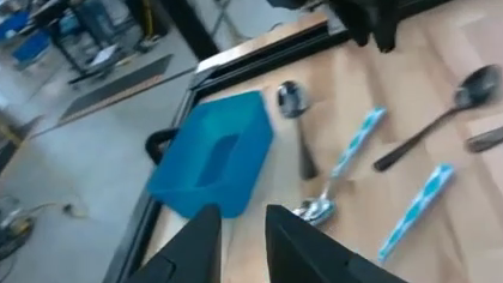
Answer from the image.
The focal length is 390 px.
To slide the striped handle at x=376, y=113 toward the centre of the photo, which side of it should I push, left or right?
right
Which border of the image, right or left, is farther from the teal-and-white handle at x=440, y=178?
left
